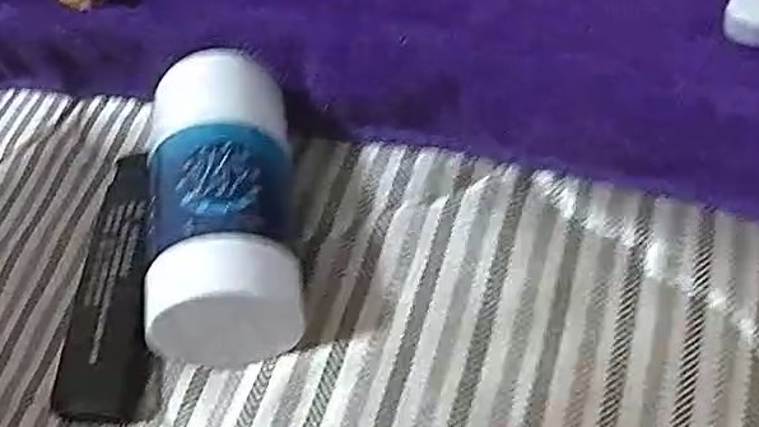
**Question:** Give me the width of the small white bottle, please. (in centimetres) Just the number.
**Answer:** 3

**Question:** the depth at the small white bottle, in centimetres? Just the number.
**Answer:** 16

